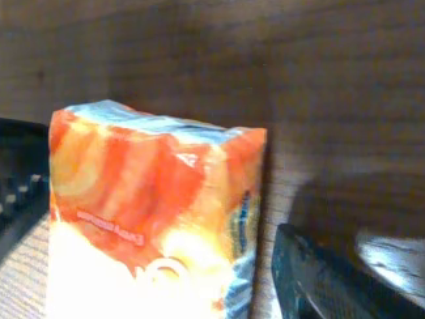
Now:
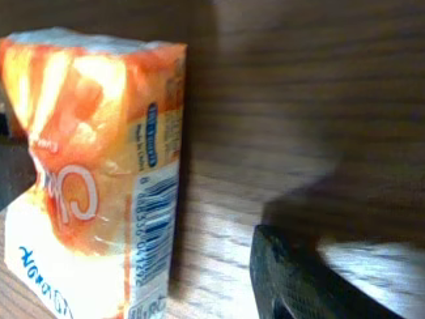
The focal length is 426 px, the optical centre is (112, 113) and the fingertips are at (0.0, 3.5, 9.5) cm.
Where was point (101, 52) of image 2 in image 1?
[196, 144]
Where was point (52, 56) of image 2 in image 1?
[136, 142]
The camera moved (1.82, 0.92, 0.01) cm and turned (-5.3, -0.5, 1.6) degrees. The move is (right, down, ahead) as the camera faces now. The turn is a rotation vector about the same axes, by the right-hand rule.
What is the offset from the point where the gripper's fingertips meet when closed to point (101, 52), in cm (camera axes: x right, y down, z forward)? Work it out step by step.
Same point in image 1: (196, 144)
Lens distortion: small
Corrected for the turn = (196, 144) rotated by (5.3, 0.5, -1.6) degrees = (200, 102)
Parallax in x = 200 - 101 = 99 px
Pixels from centre = 200 - 112 = 88 px
Depth = (focal length * move right - pixels from centre * move ahead) / parallax = (426 * 1.82 - 88 * 0.01) / 99 = (775.32 - 0.88) / 99 = 774.44 / 99 = 7.8 cm
Right of the camera = (x - centre x) * depth / focal length = (101 - 112) * 7.8 / 426 = -0.2 cm
Down from the camera = (y - centre y) * depth / focal length = (52 - 113) * 7.8 / 426 = -1.1 cm
From the fingertips = (right, down, depth) - fingertips = (-0.2, -1.1, 7.8) - (0.0, 3.5, 9.5) = (-0.2, -4.6, -1.7) cm
Would closing now pinch that exact spot? no
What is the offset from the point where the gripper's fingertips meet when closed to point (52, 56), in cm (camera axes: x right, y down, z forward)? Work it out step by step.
Same point in image 1: (136, 142)
Lens distortion: small
Corrected for the turn = (136, 142) rotated by (5.3, 0.5, -1.6) degrees = (140, 102)
Parallax in x = 140 - 52 = 88 px
Pixels from centre = 140 - 112 = 28 px
Depth = (focal length * move right - pixels from centre * move ahead) / parallax = (426 * 1.82 - 28 * 0.01) / 88 = (775.32 - 0.28) / 88 = 775.04 / 88 = 8.8 cm
Right of the camera = (x - centre x) * depth / focal length = (52 - 112) * 8.8 / 426 = -1.2 cm
Down from the camera = (y - centre y) * depth / focal length = (56 - 113) * 8.8 / 426 = -1.2 cm
From the fingertips = (right, down, depth) - fingertips = (-1.2, -1.2, 8.8) - (0.0, 3.5, 9.5) = (-1.2, -4.7, -0.7) cm
Would closing now pinch that exact spot? no
